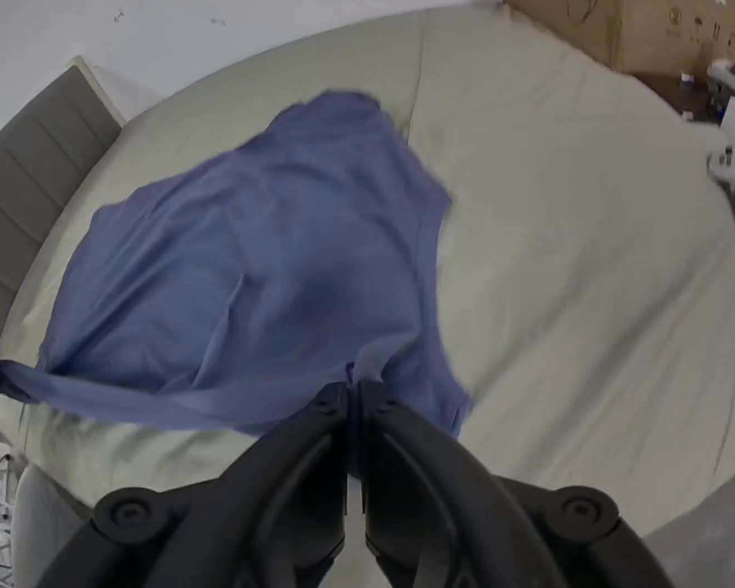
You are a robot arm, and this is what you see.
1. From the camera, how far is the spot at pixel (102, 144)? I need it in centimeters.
Roughly 79.5 centimeters.
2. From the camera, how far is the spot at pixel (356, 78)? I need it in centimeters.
Roughly 48.4 centimeters.
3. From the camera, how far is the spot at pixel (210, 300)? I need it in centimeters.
Roughly 29.9 centimeters.
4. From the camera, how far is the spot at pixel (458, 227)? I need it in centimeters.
Roughly 28.4 centimeters.
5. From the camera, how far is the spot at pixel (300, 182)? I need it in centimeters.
Roughly 34.8 centimeters.
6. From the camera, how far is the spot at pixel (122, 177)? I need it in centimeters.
Roughly 56.8 centimeters.
